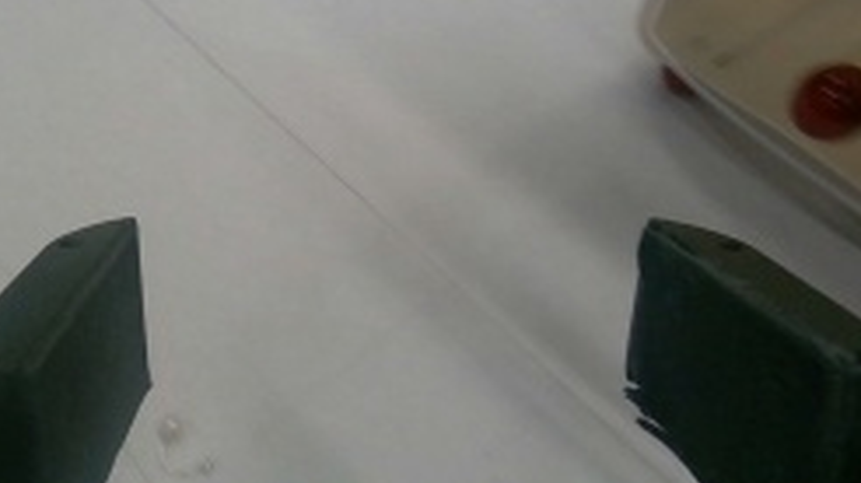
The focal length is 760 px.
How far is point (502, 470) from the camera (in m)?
0.180
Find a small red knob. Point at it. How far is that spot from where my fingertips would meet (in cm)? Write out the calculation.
Where the fingertips would meet: pixel (380, 271), depth ≈ 11.2 cm
Small red knob: pixel (834, 106), depth ≈ 16.6 cm
Ahead = object depth - fingertip depth = 16.6 - 11.2 = 5.4 cm
Right of the fingertips ≈ 10.4 cm
Down from the fingertips ≈ -3.3 cm
Distance = sqrt(ahead^2 + right^2 + down^2) = sqrt(5.4^2 + 10.4^2 + (-3.3)^2) = 12.2 cm
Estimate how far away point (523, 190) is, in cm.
22.6
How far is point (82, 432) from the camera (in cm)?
7.8
